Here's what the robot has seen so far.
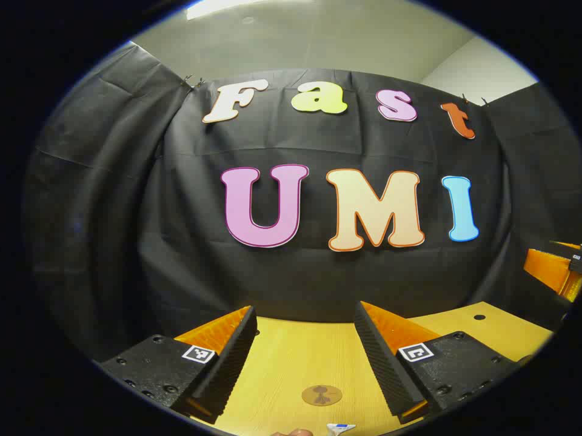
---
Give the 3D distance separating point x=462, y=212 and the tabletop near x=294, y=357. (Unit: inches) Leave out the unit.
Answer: 32.2
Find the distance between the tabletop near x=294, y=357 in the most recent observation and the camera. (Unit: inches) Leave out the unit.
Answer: 16.1
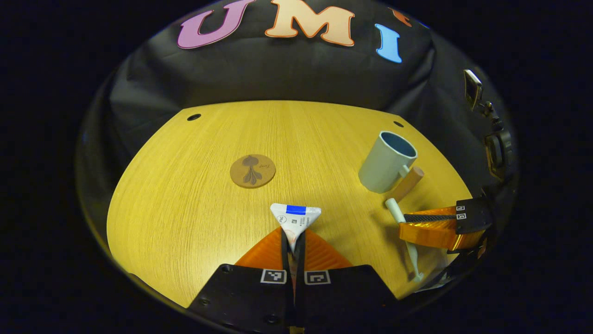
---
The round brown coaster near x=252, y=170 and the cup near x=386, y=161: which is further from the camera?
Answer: round brown coaster
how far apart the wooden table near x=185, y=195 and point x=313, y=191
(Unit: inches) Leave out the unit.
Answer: 9.2
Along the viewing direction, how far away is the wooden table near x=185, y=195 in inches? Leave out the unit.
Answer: 8.4
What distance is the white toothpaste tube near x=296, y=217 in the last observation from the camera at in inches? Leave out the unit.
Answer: 5.3
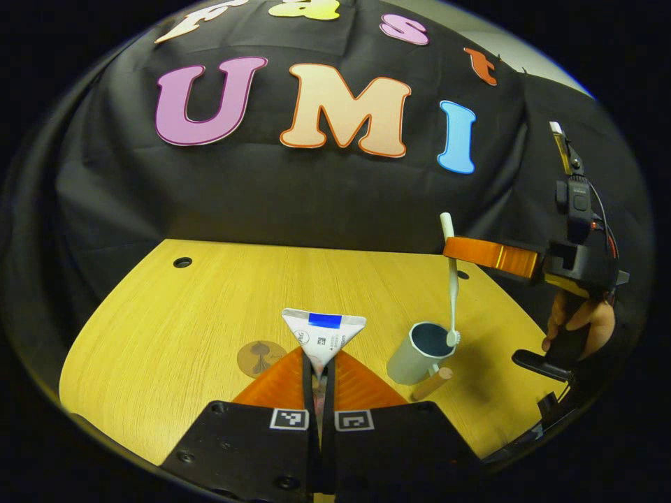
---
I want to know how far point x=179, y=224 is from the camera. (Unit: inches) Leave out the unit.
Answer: 22.0
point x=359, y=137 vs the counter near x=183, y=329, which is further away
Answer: point x=359, y=137
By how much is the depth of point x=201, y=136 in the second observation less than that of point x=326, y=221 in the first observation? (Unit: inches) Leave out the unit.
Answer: 10.9
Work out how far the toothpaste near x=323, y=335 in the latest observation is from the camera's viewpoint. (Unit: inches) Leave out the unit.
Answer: 5.0
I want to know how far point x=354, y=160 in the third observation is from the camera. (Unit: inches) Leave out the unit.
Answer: 22.8
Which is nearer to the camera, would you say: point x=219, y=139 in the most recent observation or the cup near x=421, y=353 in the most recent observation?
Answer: cup near x=421, y=353 in the most recent observation
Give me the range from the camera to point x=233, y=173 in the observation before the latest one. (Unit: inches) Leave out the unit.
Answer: 10.4
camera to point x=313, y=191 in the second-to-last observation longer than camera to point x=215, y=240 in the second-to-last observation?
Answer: yes
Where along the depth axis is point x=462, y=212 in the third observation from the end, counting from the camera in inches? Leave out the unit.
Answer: 21.0
